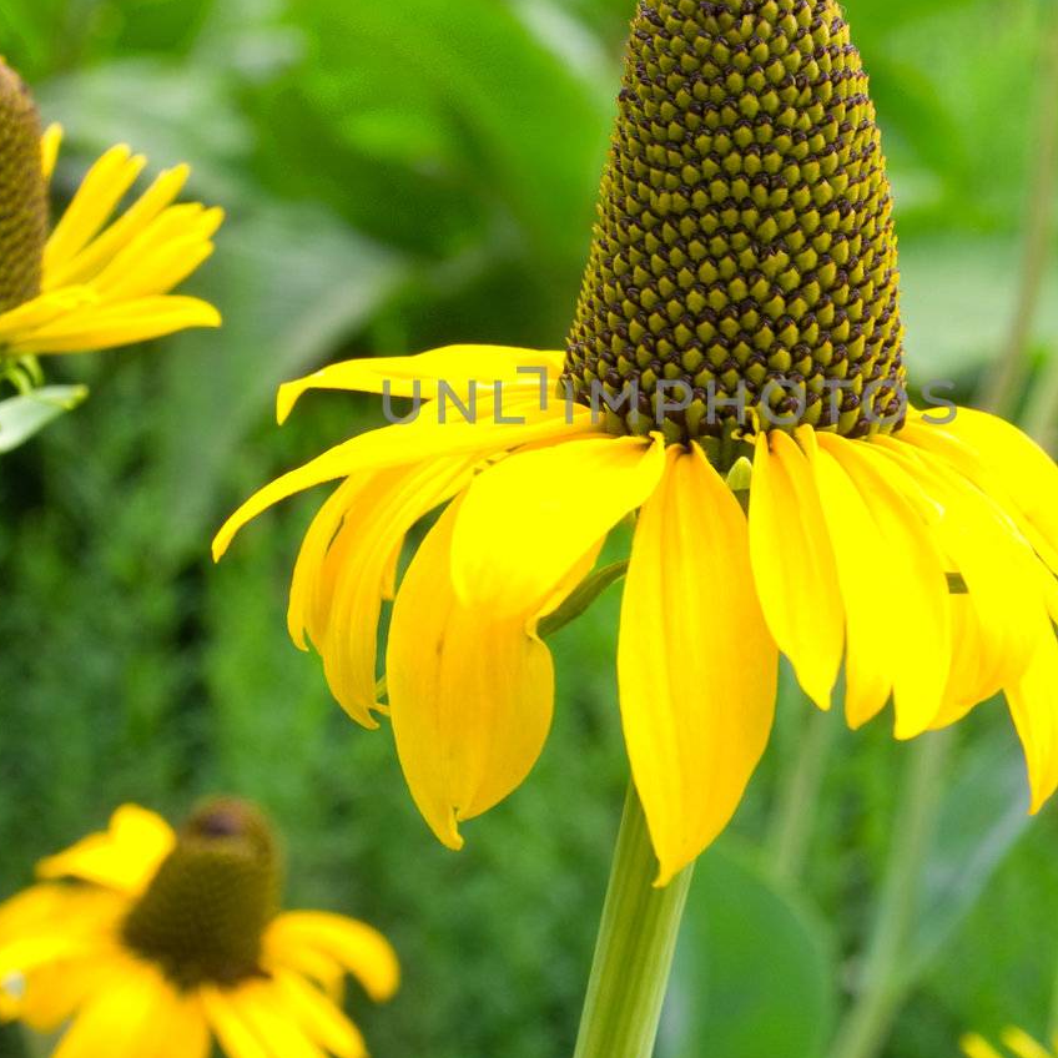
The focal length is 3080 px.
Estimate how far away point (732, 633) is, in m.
0.244
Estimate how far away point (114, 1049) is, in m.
0.383
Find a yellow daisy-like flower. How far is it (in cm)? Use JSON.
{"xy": [710, 464], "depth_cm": 26.7}
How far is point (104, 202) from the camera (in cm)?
32.5
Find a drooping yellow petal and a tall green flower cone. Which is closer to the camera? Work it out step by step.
Drooping yellow petal: at (690, 661), depth ≈ 24.2 cm
Tall green flower cone: at (742, 206), depth ≈ 28.0 cm
Depths: 24.2 < 28.0
Answer: drooping yellow petal
